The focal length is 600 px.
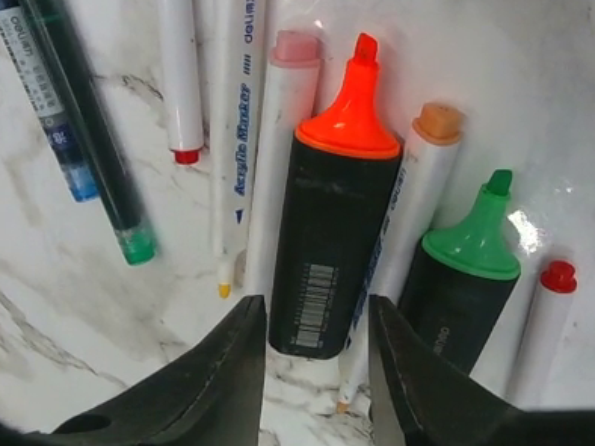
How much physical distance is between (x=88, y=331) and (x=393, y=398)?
17.6 centimetres

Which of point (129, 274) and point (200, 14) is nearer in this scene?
point (200, 14)

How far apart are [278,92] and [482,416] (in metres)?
0.10

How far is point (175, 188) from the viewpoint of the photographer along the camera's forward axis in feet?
0.61

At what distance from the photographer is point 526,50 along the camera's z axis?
136 millimetres

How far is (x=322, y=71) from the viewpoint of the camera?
0.504 feet

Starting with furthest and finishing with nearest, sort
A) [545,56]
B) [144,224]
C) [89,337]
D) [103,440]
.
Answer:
1. [89,337]
2. [144,224]
3. [545,56]
4. [103,440]

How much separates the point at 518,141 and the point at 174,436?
11.3 centimetres

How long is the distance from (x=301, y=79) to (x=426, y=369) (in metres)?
0.08

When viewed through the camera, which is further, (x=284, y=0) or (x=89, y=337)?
(x=89, y=337)

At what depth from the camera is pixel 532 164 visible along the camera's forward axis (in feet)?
0.49

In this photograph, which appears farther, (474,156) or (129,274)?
(129,274)

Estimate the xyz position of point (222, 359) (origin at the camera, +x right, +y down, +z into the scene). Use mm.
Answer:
(-13, 23, 102)

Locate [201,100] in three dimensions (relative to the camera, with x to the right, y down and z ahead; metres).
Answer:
(-0.026, -0.034, 0.167)

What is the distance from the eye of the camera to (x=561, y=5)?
130mm

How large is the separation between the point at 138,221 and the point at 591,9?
0.14 metres

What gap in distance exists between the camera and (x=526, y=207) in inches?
6.07

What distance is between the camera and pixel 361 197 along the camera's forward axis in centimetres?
15.1

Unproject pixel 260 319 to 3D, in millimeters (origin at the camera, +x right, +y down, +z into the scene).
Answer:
(-8, 22, 137)

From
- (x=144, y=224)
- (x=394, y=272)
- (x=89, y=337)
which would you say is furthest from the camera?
(x=89, y=337)

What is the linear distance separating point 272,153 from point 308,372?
87 mm

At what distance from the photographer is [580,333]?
16.7 cm

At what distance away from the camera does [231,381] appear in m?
0.10
